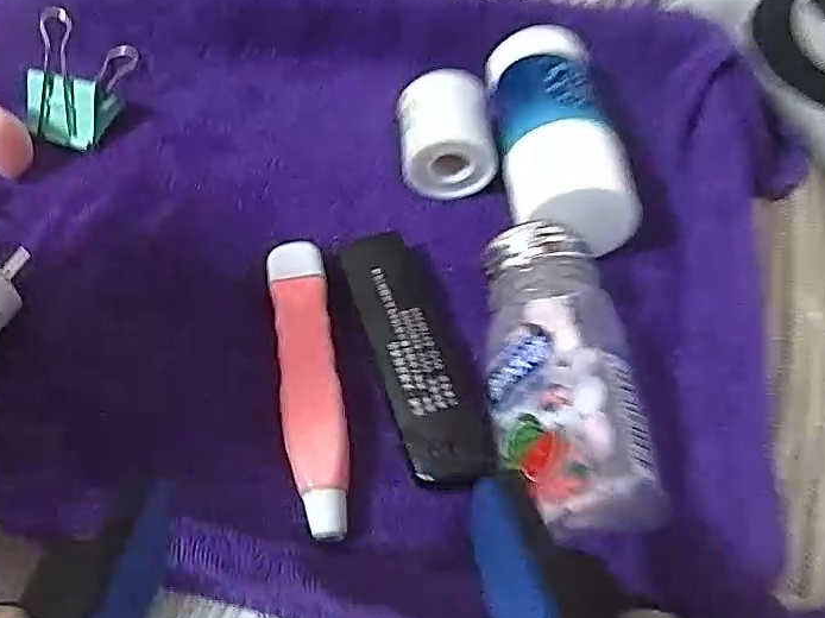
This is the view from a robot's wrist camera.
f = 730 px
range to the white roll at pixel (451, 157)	23.0 centimeters
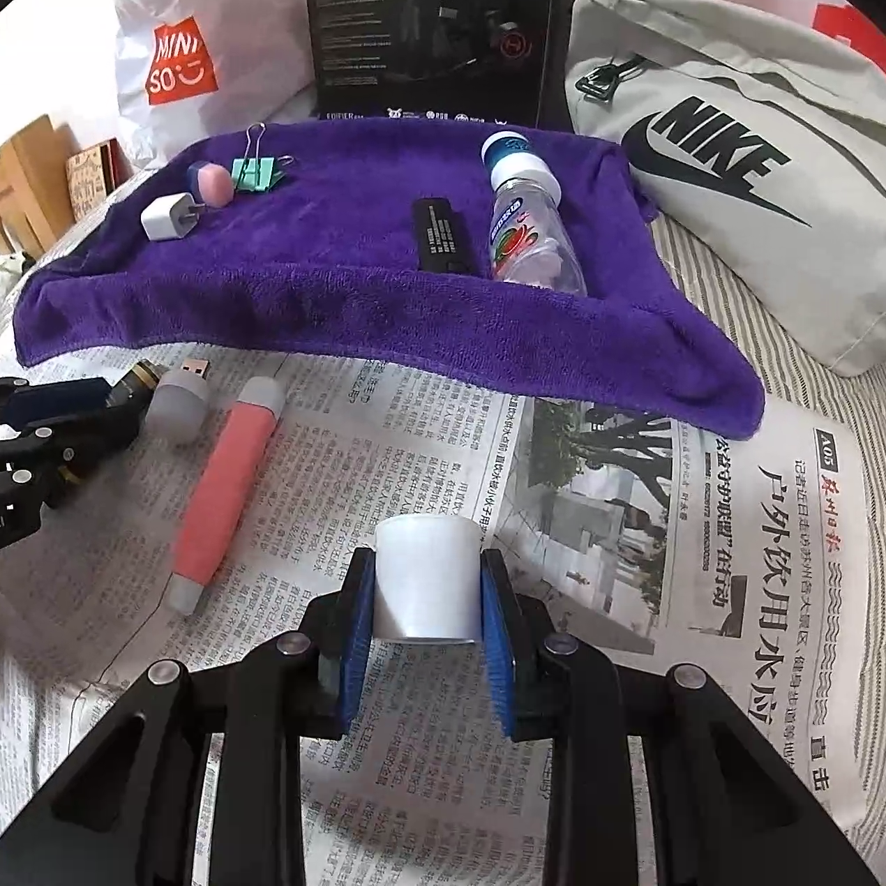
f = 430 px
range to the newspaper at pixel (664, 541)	12.8 centimeters
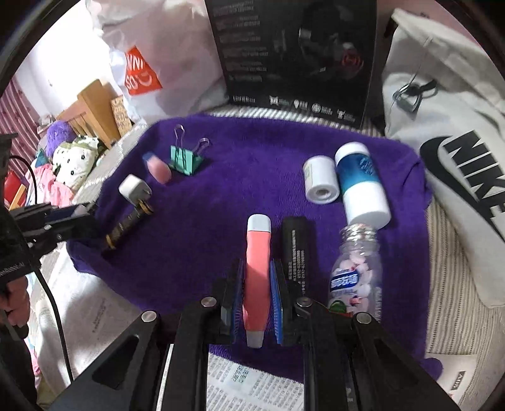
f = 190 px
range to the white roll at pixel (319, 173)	15.0 centimeters
